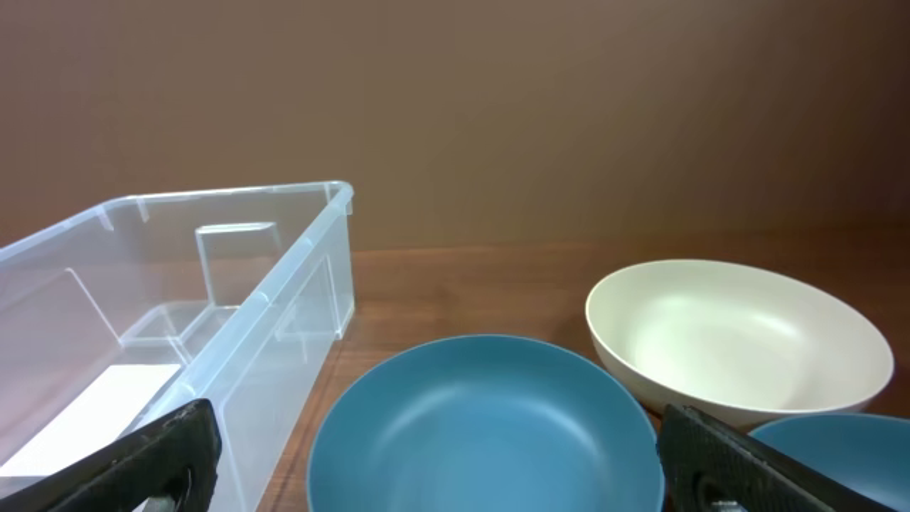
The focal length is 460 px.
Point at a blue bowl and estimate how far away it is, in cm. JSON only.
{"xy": [485, 425], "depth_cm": 33.7}
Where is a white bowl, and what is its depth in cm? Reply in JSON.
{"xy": [728, 340], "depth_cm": 40.4}
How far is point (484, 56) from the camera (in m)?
0.53
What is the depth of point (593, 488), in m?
0.28
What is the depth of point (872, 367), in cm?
30.2
